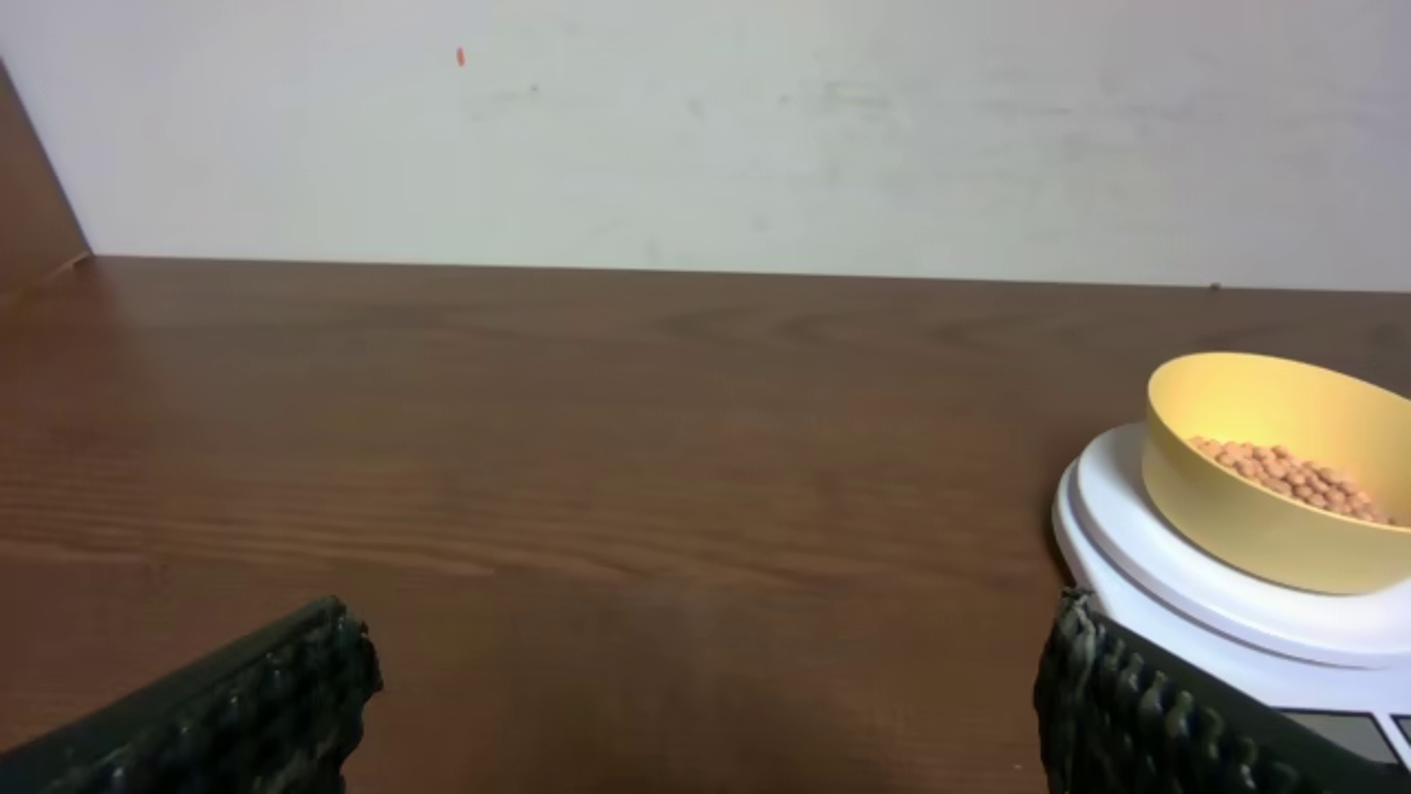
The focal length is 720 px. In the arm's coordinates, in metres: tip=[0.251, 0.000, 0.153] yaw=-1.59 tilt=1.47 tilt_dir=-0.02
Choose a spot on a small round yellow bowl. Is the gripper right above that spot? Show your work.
Small round yellow bowl: at (1266, 400)
Spot straight below the gripper: below the picture
Error right in the picture ≈ 0.257 m
Error up in the picture ≈ 0.216 m
Picture right, in the arm's axes = (cos(yaw), sin(yaw)) = (cos(-1.59), sin(-1.59)) = (-0.019, -1.000)
Picture up, in the arm's axes = (-sin(yaw), cos(yaw)) = (1.000, -0.019)
Move = error right × picture right + error up × picture up = 0.257 × (-0.019, -1.000) + 0.216 × (1.000, -0.019) = (0.211, -0.261) m
Goal = tip + move = (0.251, 0.000) + (0.211, -0.261) = (0.462, -0.261) m
Length of the move = √(0.211² + (-0.261)²) = 0.336 m
Lined up (within 0.02 m)? 0.336 ≥ 0.02, so no
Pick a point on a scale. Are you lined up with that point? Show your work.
Scale: at (1306, 649)
Spot straight below the gripper: below the picture
Error right in the picture ≈ 0.221 m
Error up in the picture ≈ 0.111 m
Picture right, in the arm's axes = (cos(yaw), sin(yaw)) = (cos(-1.59), sin(-1.59)) = (-0.019, -1.000)
Picture up, in the arm's axes = (-sin(yaw), cos(yaw)) = (1.000, -0.019)
Move = error right × picture right + error up × picture up = 0.221 × (-0.019, -1.000) + 0.111 × (1.000, -0.019) = (0.107, -0.223) m
Goal = tip + move = (0.251, 0.000) + (0.107, -0.223) = (0.358, -0.223) m
Length of the move = √(0.107² + (-0.223)²) = 0.247 m
Lined up (within 0.02 m)? 0.247 ≥ 0.02, so no
